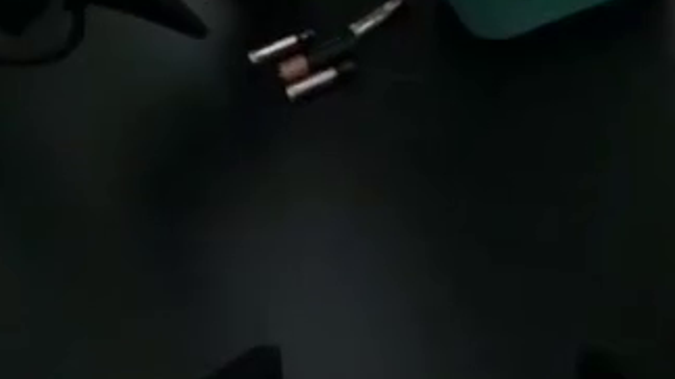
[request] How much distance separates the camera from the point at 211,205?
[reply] It's about 39.6 cm away.
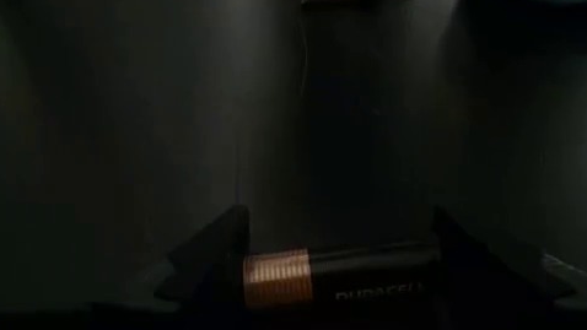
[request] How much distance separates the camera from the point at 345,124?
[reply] It's about 15.8 cm away.
